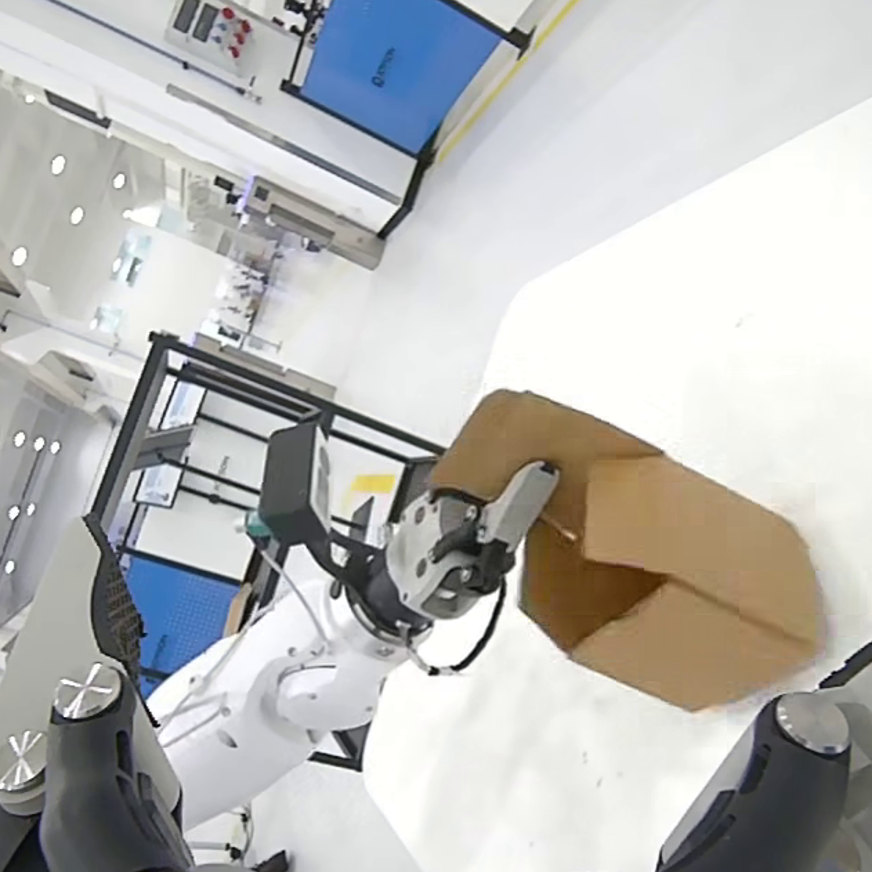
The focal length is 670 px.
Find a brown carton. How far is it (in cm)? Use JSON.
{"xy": [691, 603], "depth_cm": 29.3}
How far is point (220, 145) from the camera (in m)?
3.621
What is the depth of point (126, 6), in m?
3.103
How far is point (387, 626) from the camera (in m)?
0.438
